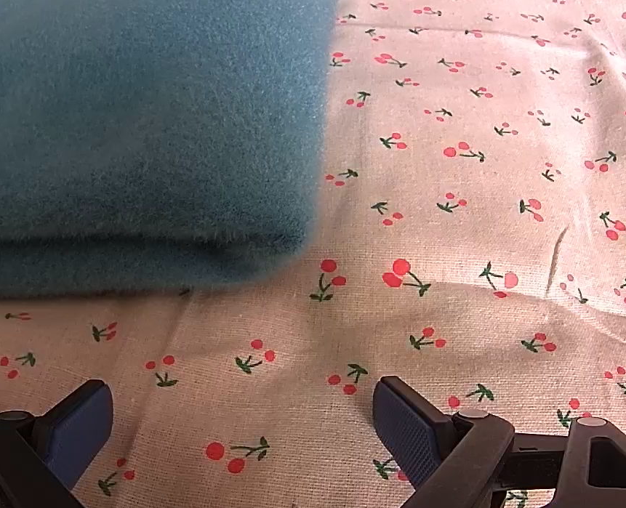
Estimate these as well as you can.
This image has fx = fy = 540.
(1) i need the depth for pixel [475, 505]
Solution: 6.6 centimeters
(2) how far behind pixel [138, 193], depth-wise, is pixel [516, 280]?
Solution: 3.5 centimeters
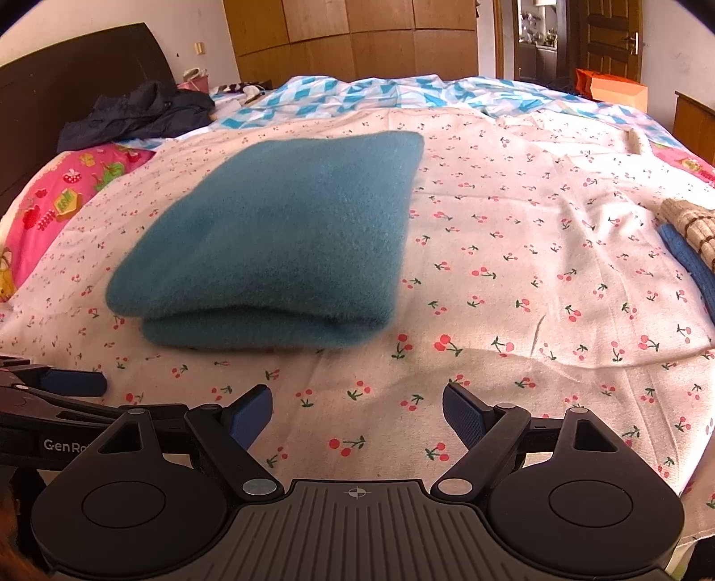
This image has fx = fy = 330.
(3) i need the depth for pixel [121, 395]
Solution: 18.5 centimeters
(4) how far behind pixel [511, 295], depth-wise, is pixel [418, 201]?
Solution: 9.5 centimeters
